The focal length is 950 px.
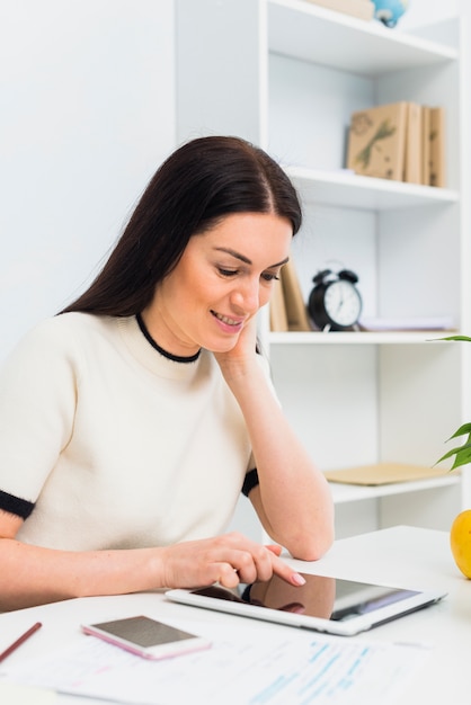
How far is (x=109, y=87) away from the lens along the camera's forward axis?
2459 mm

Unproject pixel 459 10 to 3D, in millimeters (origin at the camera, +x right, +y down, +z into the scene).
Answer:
(809, -1237, 3439)

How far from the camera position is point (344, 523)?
123 inches

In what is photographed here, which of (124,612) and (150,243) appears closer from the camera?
(124,612)

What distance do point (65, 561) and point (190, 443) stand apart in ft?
1.20

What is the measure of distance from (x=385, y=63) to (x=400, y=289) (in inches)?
28.9

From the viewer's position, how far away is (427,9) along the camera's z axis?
3.31 m

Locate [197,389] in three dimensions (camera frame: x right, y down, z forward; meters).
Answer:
(-0.06, 0.06, 1.60)

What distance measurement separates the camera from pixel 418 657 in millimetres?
923

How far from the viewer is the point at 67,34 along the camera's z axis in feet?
7.75

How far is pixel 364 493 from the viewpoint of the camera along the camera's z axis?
2713mm

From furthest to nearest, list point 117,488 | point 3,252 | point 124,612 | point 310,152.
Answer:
point 310,152
point 3,252
point 117,488
point 124,612

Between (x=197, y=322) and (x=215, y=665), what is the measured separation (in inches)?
27.5

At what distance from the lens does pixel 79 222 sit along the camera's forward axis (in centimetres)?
240

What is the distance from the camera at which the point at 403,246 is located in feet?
10.4

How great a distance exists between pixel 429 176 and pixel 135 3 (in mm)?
1089

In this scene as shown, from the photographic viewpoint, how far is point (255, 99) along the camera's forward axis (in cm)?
240

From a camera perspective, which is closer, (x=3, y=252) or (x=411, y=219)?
(x=3, y=252)

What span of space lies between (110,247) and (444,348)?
1.21m

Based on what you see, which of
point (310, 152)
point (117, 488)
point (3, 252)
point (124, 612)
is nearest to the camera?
point (124, 612)

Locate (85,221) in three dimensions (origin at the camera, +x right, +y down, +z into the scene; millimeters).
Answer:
(-381, -332, 2406)

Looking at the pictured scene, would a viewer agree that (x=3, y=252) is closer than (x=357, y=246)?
Yes

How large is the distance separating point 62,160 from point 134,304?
3.14ft
